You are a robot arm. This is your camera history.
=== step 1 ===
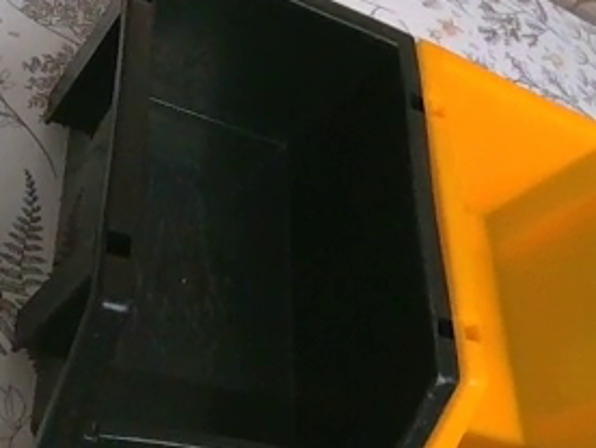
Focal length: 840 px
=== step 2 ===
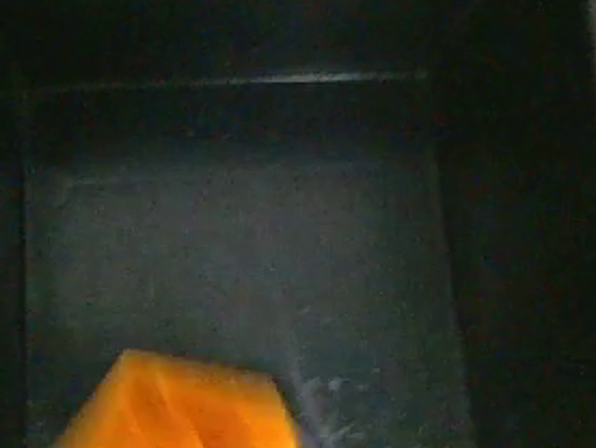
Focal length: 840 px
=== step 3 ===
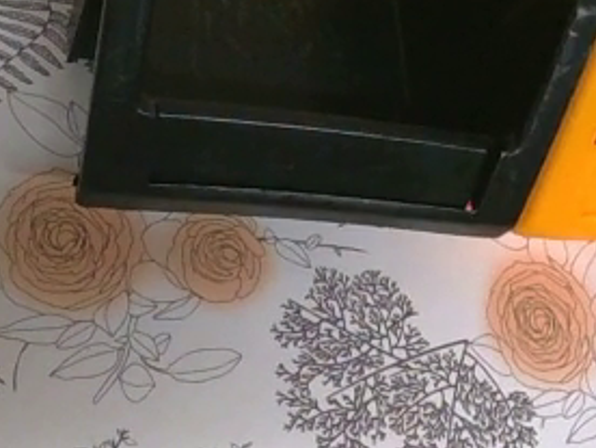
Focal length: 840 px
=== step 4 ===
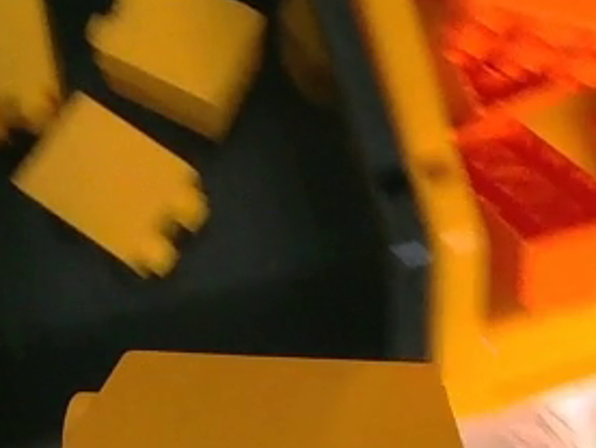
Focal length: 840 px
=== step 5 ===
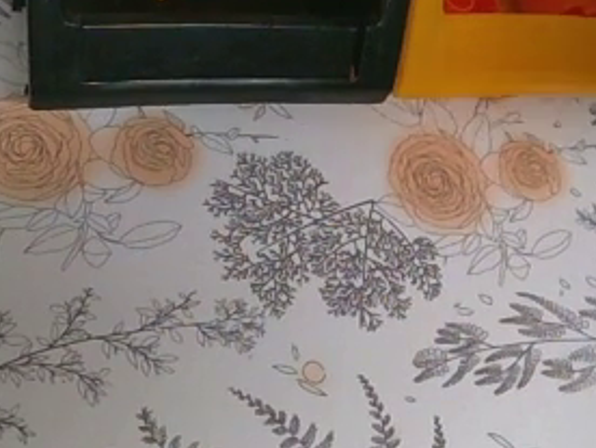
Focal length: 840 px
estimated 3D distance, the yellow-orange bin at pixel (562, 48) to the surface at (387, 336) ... 11.9cm
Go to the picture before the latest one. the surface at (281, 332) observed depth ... 25.4cm
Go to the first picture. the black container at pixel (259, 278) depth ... 33.6cm
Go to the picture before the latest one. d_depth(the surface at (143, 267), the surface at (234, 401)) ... 15.0cm
